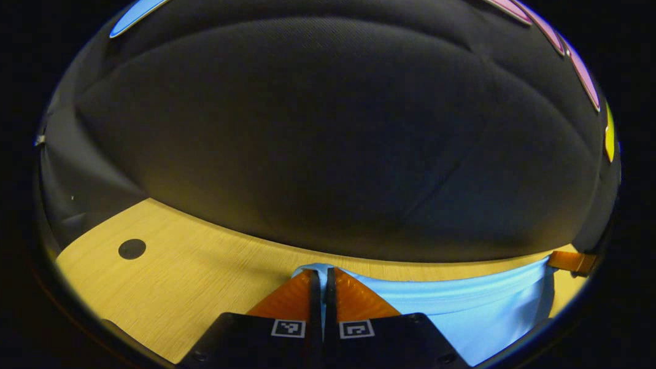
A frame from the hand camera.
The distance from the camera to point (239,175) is 19.5 centimetres.
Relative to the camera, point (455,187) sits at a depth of 16.5 centimetres.
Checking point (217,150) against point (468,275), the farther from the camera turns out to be point (468,275).
